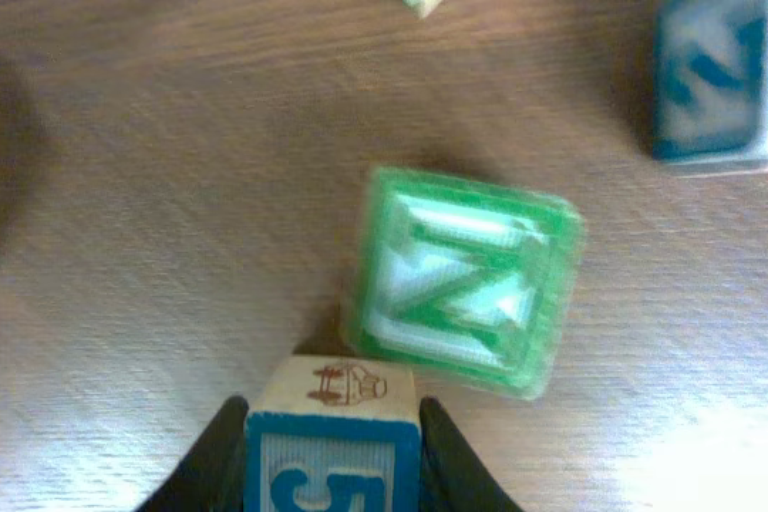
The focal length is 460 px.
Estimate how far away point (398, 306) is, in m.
0.076
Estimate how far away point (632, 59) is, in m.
0.091
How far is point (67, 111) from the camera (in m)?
0.116
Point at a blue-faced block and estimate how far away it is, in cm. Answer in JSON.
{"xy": [332, 421], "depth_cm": 7.0}
